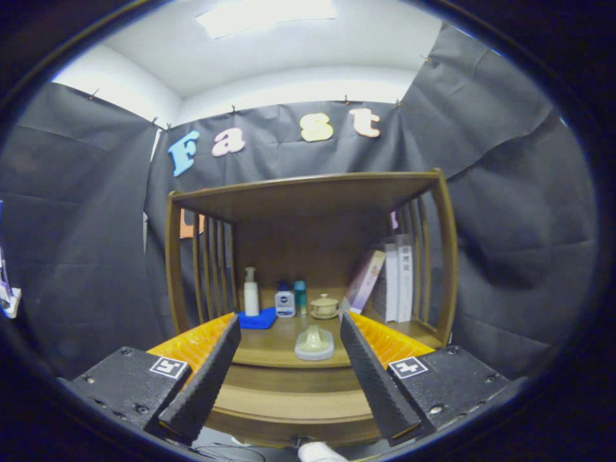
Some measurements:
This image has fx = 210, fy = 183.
**whats closer to the camera the surface at (290, 144) or the cabinet at (308, 269)**
The cabinet at (308, 269)

**quick check: the surface at (231, 120) or the surface at (418, 258) closer to cam?**
The surface at (418, 258)

**Which is nearer in depth, the surface at (214, 361) or the surface at (231, 196)?**
The surface at (214, 361)

